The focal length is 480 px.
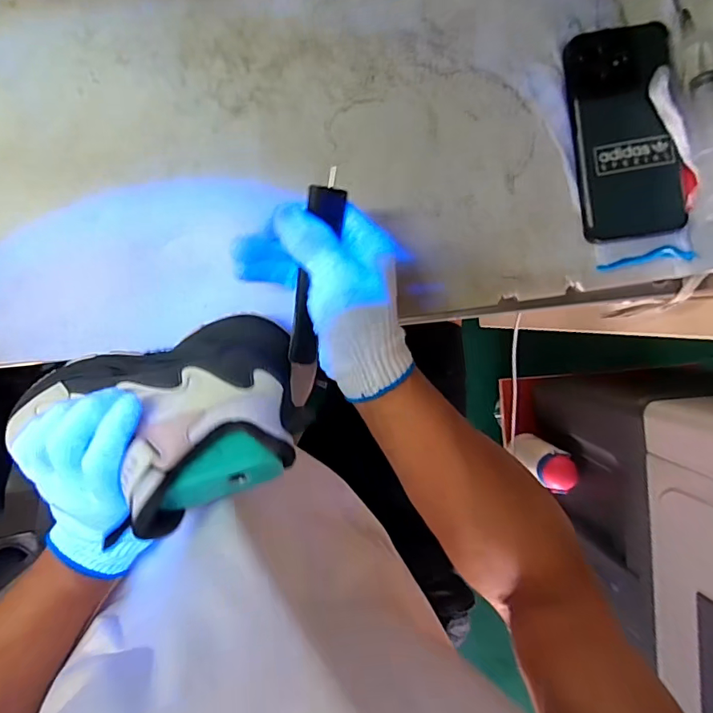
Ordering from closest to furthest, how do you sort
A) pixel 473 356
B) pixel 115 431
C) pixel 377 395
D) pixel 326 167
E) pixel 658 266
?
pixel 115 431, pixel 377 395, pixel 326 167, pixel 658 266, pixel 473 356

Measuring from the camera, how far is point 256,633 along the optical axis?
214 mm

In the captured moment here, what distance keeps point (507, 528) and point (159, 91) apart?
17.42 inches

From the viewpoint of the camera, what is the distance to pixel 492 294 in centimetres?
42.5

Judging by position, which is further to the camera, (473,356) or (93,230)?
(473,356)

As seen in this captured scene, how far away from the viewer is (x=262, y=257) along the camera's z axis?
1.164ft

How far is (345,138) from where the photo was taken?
15.74 inches

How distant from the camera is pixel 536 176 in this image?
1.367ft

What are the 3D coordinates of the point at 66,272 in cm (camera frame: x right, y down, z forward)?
(-24.4, -7.1, 38.2)

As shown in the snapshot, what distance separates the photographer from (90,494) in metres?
0.323

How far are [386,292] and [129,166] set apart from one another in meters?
0.243

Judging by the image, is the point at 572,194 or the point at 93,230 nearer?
the point at 93,230

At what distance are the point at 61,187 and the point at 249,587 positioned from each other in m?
0.347

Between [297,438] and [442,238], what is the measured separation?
1.200 ft

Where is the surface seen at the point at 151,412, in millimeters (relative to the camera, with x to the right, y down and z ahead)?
(-146, 40, 332)

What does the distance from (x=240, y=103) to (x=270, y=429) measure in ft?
0.890

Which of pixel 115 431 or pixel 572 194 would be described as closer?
pixel 115 431

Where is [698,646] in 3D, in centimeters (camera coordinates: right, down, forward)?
(42.6, 36.3, 66.1)

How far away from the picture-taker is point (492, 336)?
1093 mm

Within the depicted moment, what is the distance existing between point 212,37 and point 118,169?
5.29 inches

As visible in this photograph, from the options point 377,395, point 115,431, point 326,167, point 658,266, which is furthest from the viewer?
point 658,266

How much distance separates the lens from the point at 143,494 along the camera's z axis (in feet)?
1.006

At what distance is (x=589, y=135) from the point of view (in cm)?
40.5
